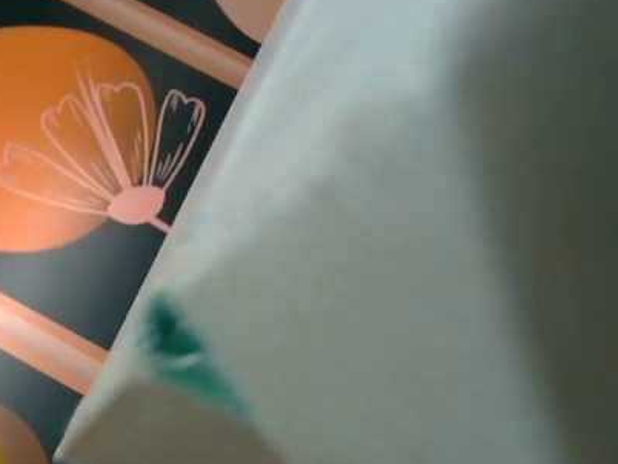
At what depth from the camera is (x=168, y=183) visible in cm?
61.4

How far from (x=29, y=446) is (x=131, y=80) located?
1.244 ft

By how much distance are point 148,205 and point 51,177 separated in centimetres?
10.1

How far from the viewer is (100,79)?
64.5 centimetres

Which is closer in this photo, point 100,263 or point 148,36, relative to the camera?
point 100,263

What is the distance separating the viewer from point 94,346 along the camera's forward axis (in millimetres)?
545

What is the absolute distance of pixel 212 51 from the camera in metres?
0.678

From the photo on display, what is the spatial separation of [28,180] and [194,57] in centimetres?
22.2

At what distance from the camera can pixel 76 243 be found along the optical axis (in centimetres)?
57.6

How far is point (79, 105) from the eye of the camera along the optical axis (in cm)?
63.0

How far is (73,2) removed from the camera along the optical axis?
67.5 cm

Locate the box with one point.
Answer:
(485,266)

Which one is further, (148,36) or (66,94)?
(148,36)

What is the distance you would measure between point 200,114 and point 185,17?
127mm

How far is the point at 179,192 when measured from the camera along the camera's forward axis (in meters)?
0.612

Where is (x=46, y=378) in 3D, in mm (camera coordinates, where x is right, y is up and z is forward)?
(-234, -131, 528)

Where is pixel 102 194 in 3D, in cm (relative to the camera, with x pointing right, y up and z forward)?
(-20.6, 3.7, 59.9)
